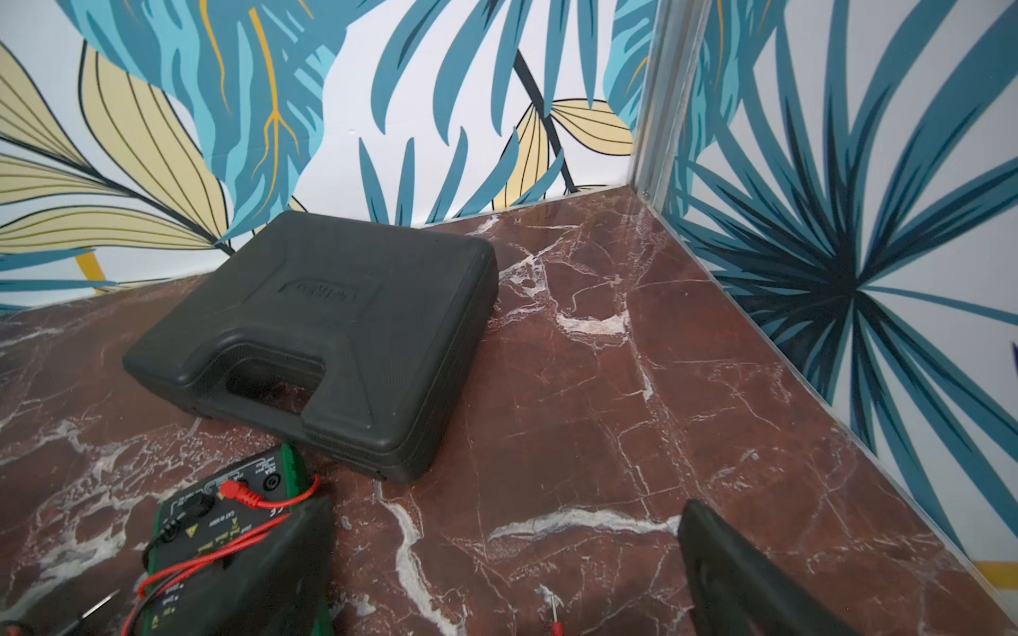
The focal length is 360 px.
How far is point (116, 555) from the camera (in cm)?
23.2
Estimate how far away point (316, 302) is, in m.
0.272
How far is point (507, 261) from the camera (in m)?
0.388
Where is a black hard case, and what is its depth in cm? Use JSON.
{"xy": [348, 310], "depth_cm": 26.4}
